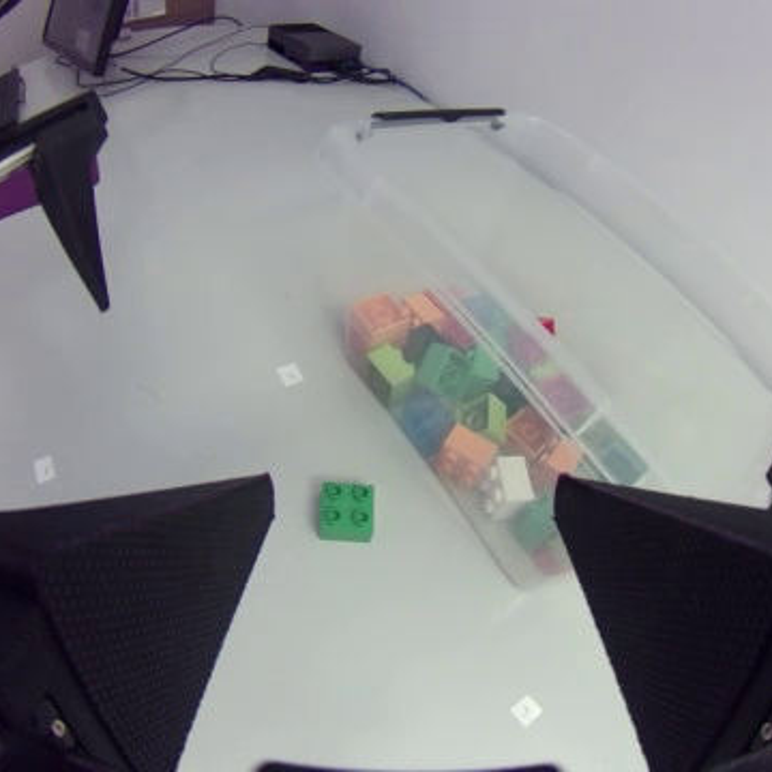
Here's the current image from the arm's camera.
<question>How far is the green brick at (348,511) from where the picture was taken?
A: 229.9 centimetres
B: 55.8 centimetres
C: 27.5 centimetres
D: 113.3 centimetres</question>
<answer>C</answer>
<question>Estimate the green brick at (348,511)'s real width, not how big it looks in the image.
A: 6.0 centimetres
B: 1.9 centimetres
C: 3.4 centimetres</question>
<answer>C</answer>
